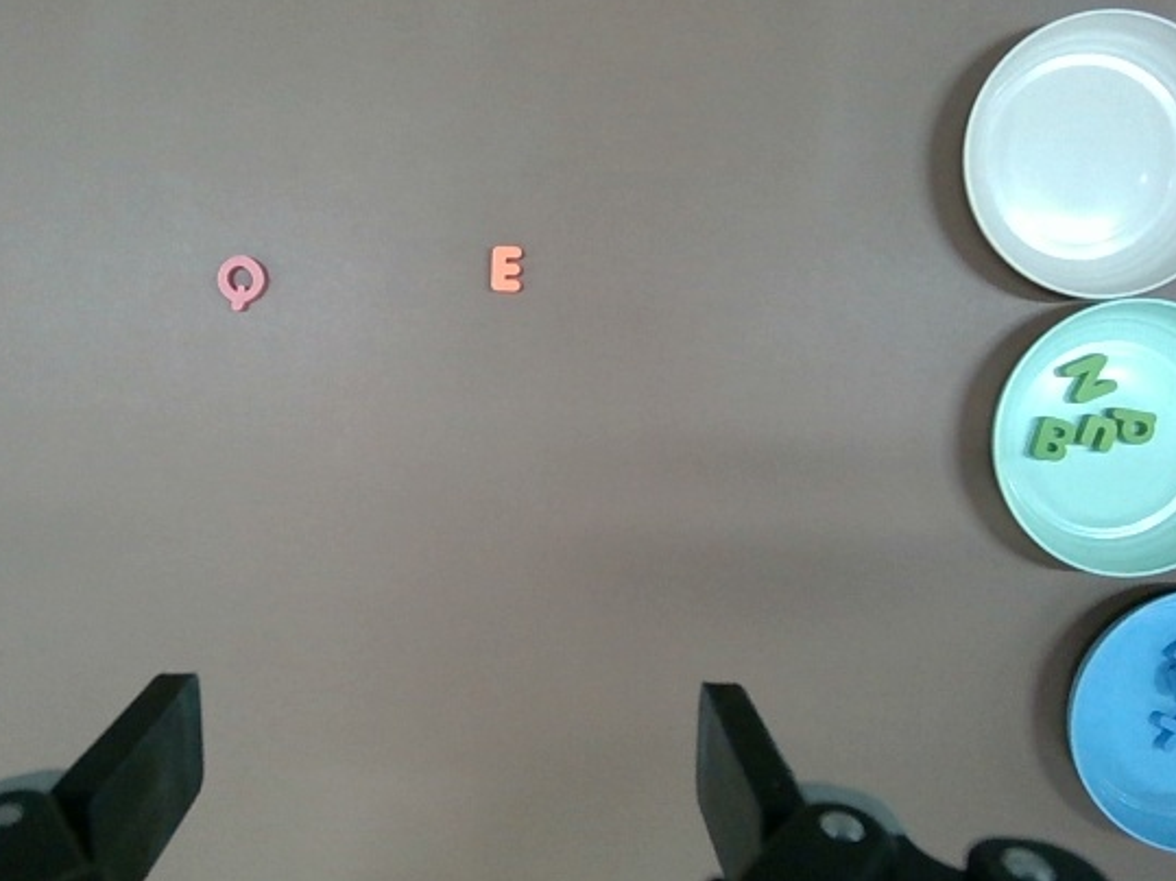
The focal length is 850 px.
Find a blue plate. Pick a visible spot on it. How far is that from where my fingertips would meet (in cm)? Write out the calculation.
Where the fingertips would meet: pixel (451, 723), depth ≈ 16.4 cm
Blue plate: pixel (1135, 683), depth ≈ 60.8 cm
Ahead = object depth - fingertip depth = 60.8 - 16.4 = 44.4 cm
Right of the fingertips ≈ 46.8 cm
Down from the fingertips ≈ 14.1 cm
Straight-line distance = sqrt(ahead^2 + right^2 + down^2) = sqrt(44.4^2 + 46.8^2 + 14.1^2) = 66.0 cm
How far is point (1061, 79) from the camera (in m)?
0.59
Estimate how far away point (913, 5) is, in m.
0.60
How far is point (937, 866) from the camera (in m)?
0.10
